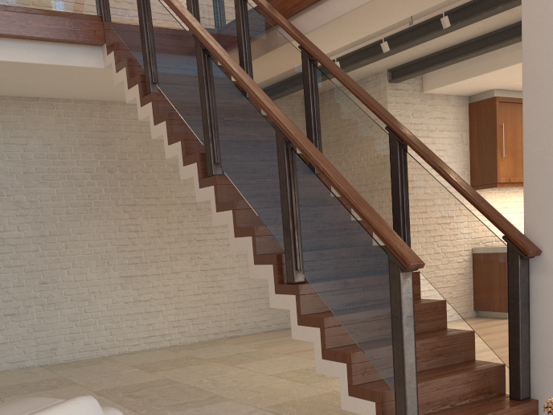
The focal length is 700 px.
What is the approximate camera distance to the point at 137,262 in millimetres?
8504

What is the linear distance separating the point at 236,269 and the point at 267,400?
160 inches

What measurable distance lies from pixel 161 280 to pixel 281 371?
9.11 feet

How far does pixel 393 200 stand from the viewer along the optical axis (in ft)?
16.2

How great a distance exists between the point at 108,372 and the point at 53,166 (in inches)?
96.4

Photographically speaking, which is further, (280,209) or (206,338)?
(206,338)

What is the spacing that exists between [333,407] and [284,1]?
3.54 m

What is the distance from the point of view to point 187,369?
6843mm

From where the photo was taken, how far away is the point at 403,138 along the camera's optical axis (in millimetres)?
4830

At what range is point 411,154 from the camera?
876cm

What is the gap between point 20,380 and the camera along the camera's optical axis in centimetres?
698

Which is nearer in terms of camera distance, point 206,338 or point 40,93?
point 40,93

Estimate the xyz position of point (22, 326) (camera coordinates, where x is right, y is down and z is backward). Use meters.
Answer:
(-2.79, 1.29, -7.77)

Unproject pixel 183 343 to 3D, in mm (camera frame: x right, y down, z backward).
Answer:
(-1170, 1664, -8704)

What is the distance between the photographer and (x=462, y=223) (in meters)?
4.42

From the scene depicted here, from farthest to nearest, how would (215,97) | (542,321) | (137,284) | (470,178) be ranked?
(470,178), (137,284), (215,97), (542,321)

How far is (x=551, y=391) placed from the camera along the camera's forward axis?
12.7 feet

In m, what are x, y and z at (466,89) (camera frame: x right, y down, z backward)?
(2.29, -1.38, -8.86)

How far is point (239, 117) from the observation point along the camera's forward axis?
498cm

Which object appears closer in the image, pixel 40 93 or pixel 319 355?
pixel 319 355

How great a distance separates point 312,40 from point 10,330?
438 cm

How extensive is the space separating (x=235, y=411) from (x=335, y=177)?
1.95m

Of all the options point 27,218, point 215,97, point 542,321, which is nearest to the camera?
point 542,321
